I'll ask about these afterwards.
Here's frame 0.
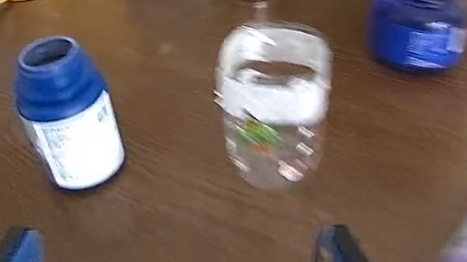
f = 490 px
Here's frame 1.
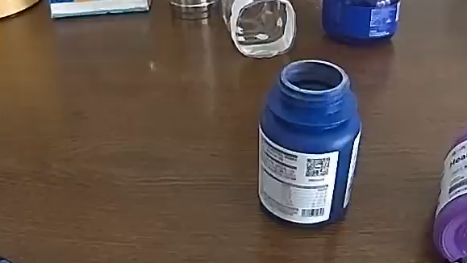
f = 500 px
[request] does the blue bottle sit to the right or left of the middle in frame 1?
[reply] right
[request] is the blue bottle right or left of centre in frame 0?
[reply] left
